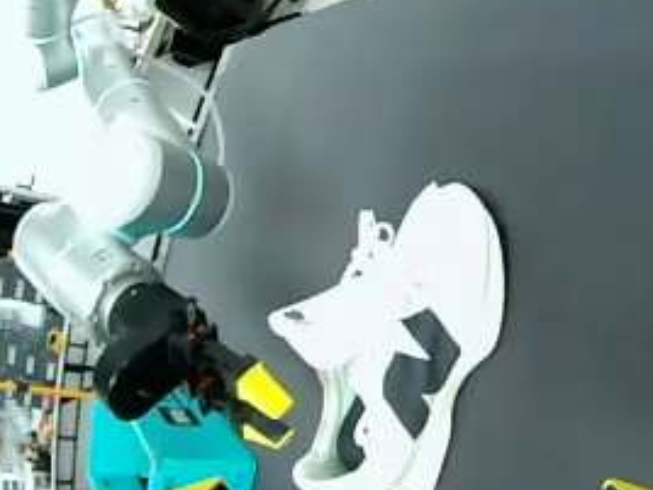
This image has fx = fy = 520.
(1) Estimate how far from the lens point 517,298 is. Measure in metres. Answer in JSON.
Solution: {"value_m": 0.401}
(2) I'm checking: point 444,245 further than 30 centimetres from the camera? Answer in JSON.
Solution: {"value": true}
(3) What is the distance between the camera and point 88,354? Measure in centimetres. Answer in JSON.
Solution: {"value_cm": 323.8}
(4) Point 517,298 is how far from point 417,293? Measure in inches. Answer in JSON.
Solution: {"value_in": 3.4}
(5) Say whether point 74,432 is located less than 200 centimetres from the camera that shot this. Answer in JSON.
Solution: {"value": false}
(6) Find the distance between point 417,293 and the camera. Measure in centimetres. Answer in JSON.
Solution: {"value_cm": 39.3}
